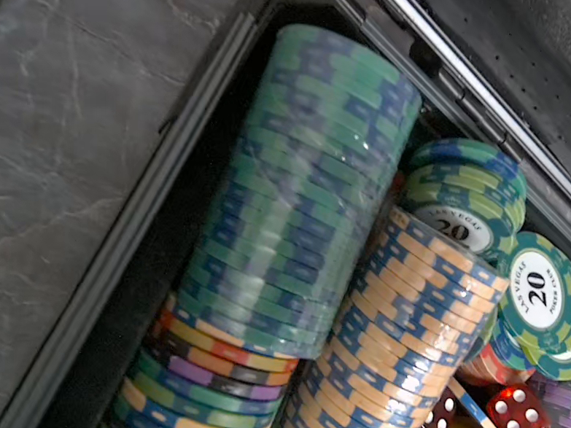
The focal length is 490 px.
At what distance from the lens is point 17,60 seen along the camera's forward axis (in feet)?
0.498

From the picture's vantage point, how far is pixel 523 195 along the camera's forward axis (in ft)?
0.497

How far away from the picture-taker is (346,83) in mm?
133

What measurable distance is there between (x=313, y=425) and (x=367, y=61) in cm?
9.5

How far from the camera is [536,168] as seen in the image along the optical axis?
178 millimetres

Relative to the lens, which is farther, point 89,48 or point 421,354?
point 89,48

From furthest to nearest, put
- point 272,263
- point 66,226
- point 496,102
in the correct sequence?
point 496,102, point 66,226, point 272,263

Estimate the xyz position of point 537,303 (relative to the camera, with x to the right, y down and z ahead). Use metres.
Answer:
(0.089, 0.029, 0.157)

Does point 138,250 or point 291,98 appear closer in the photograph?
point 291,98

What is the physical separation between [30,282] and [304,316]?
0.244 feet

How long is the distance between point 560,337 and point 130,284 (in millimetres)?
145

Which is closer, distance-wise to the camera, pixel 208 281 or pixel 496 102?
pixel 208 281

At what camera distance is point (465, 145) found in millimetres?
152

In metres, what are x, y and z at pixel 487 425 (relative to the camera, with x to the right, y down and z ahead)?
(0.070, 0.068, 0.154)

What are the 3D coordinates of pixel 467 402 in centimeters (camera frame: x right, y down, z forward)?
(6.4, 6.2, 15.7)

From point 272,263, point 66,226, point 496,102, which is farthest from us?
point 496,102

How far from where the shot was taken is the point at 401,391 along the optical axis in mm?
129

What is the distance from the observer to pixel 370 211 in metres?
0.136

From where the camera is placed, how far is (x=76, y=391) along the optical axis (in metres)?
0.143

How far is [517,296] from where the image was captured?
156mm

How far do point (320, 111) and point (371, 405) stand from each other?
0.076 metres

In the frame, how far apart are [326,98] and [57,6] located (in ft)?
0.269

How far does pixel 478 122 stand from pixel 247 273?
0.103m
